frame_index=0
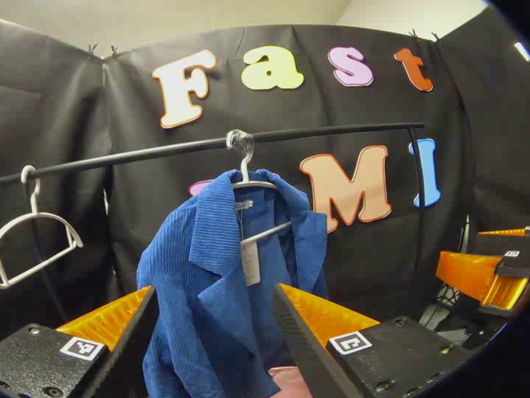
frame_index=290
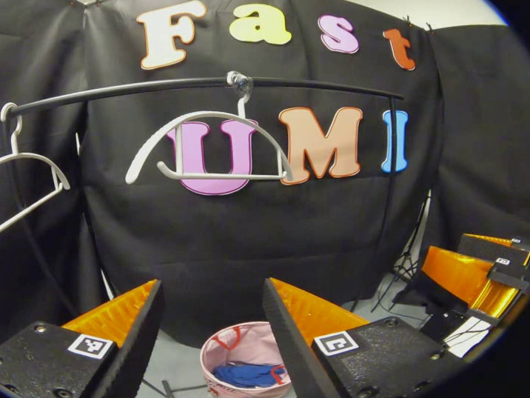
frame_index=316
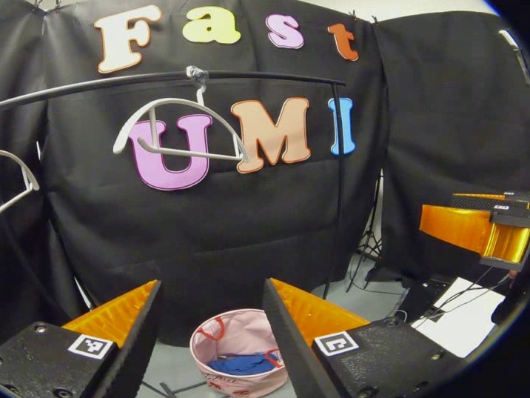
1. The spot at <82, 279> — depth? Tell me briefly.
Approximately 697 millimeters.
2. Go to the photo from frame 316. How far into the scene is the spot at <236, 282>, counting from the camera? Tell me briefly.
Roughly 1048 millimeters.
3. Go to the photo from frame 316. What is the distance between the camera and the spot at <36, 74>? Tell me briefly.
Maybe 394 millimeters.
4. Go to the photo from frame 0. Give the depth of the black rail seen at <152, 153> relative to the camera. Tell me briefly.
About 293 millimeters from the camera.
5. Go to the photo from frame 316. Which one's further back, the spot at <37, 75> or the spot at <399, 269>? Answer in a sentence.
That would be the spot at <399, 269>.
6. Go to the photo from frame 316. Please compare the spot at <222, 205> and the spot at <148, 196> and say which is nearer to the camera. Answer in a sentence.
That's the spot at <148, 196>.
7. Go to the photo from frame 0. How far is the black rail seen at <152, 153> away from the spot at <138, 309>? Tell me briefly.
Looks like 252 millimeters.
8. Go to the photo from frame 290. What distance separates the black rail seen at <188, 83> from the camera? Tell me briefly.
About 275 millimeters from the camera.
